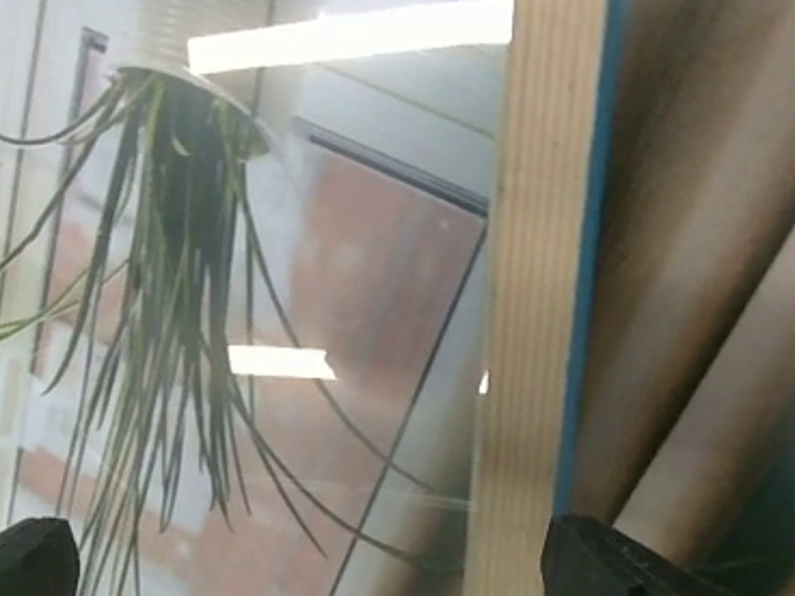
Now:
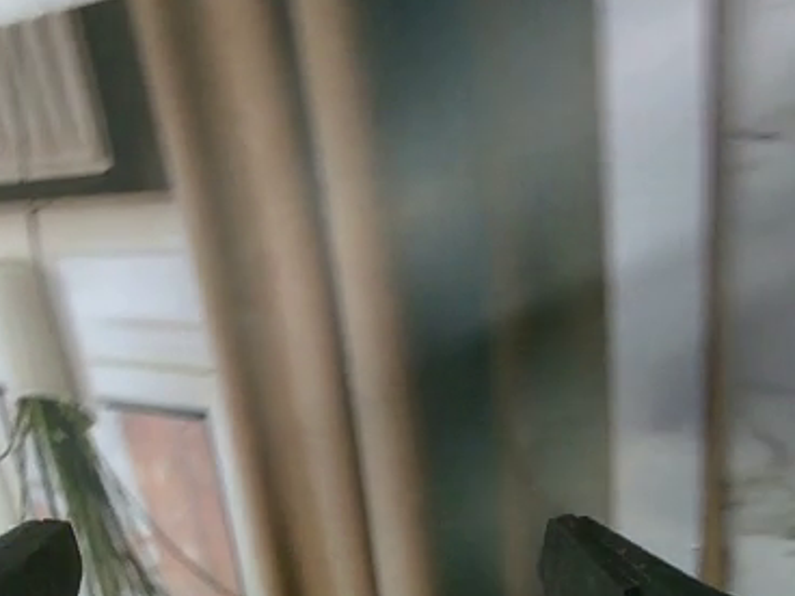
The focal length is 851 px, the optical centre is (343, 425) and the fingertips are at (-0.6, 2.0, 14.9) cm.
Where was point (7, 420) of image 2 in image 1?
[86, 91]
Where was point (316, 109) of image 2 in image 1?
out of view
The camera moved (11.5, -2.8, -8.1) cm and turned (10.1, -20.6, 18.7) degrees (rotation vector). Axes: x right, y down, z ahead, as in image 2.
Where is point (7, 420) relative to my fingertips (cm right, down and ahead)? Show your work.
In image 1: (86, 91)
Lens distortion: small
Corrected for the turn = (86, 91) rotated by (-10.1, 20.6, -18.7) degrees = (339, 309)
Disparity in x = 339 − 7 = 332 px
Pixels from centre = 339 − 343 = -4 px
Depth = (focal length × move right − pixels from centre × move ahead) ÷ disparity = (851 × 11.5 − (-4) × (-8.1)) ÷ 332 = (9786.5 − 32.4) ÷ 332 = 9754.1 ÷ 332 = 29.4 cm
Right of the camera = (x − centre x) × depth ÷ focal length = (7 − 343) × 29.4 ÷ 851 = -11.6 cm
Down from the camera = (y − centre y) × depth ÷ focal length = (420 − 425) × 29.4 ÷ 851 = -0.2 cm
Offset = (right, down, depth) − fingertips = (-11.6, -0.2, 29.4) − (-0.6, 2.0, 14.9) = (-11.0, -2.2, 14.5) cm
Would closing now pinch that exact spot? no
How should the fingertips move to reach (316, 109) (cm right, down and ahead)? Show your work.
In image 1: out of view, so can't triangulate
Depth by eye ≈ 18.4 cm
Right of the camera = (x − centre x) × depth ÷ focal length = (316 − 343) × 18.4 ÷ 851 = -0.6 cm
Down from the camera = (y − centre y) × depth ÷ focal length = (109 − 425) × 18.4 ÷ 851 = -6.8 cm
Offset = (right, down, depth) − fingertips = (-0.6, -6.8, 18.4) − (-0.6, 2.0, 14.9) = (0.0, -8.8, 3.5) cm
Would closing now pinch that exact spot? no
